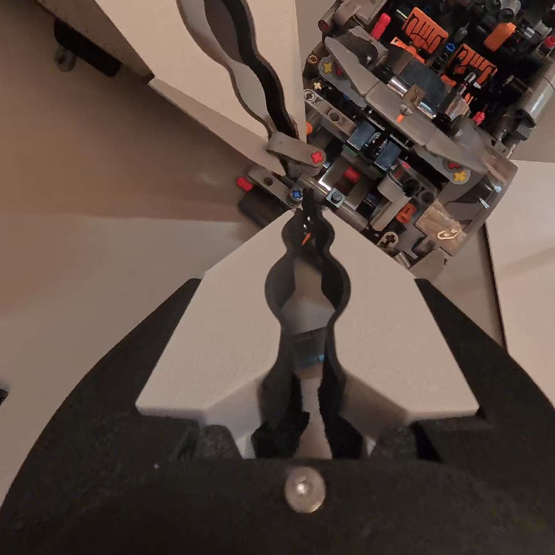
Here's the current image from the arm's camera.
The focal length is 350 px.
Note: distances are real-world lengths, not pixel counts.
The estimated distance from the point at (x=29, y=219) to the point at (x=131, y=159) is 2.0 inches.
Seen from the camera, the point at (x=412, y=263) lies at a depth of 6.2 inches.
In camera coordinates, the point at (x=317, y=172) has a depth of 6.2 inches.
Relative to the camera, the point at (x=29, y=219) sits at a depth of 6.5 inches.
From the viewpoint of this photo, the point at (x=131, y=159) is 6.9 inches away.
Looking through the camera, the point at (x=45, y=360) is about 6.3 inches away.
